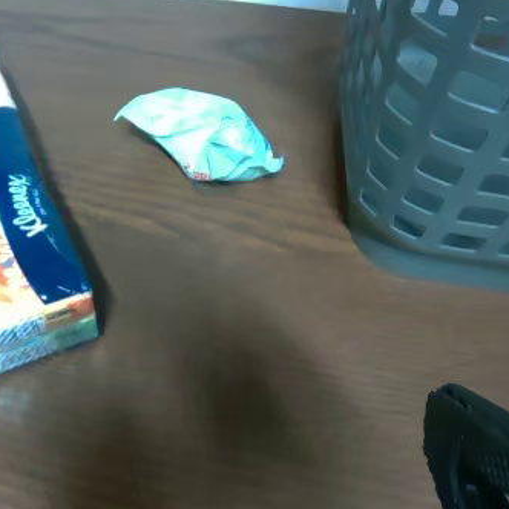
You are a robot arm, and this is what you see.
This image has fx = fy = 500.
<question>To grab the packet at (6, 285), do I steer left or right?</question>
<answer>Left</answer>
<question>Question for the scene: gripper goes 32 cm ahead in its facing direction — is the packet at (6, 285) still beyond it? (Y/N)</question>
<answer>N</answer>
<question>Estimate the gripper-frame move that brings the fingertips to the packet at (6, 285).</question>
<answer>Left: 8.3 cm, down: 5.4 cm, forward: 13.0 cm</answer>
